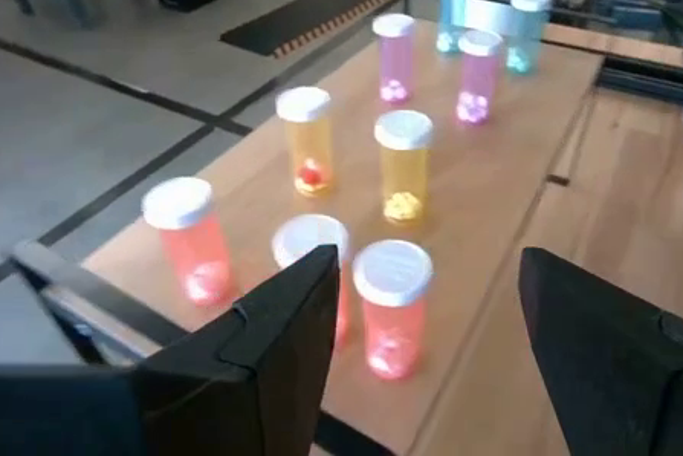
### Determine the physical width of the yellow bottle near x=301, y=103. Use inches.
~1.0 inches

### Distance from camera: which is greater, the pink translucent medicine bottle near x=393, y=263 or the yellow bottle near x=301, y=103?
the yellow bottle

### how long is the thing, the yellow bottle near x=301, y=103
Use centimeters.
~6.4 centimeters

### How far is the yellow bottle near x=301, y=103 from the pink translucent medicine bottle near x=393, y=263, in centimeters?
~12.5 centimeters

